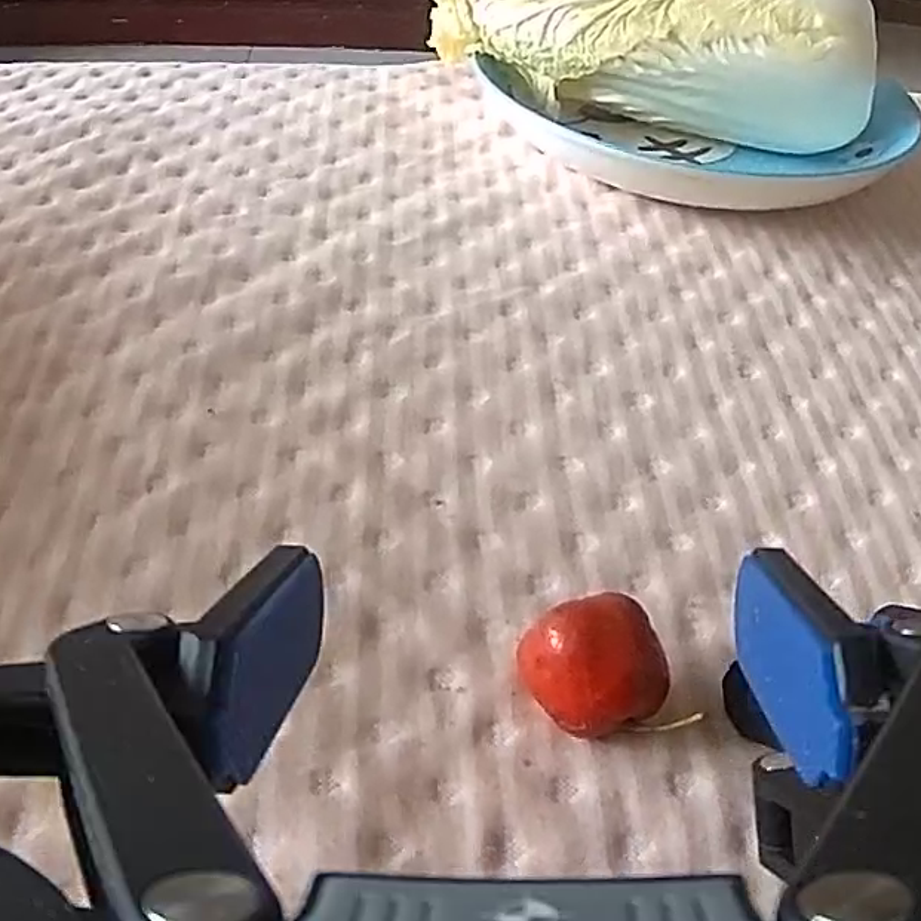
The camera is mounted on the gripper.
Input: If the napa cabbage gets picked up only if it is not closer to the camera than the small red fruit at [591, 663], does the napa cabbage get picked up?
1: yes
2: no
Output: 1
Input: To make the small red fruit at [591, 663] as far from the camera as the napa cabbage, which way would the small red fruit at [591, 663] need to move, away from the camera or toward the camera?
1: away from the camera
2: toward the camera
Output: 1
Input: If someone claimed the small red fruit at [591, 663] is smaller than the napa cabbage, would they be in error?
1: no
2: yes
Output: 1
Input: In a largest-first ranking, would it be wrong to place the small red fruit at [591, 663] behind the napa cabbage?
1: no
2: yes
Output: 1
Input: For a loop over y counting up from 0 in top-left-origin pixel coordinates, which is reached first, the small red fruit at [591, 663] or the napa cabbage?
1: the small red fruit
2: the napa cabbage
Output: 2
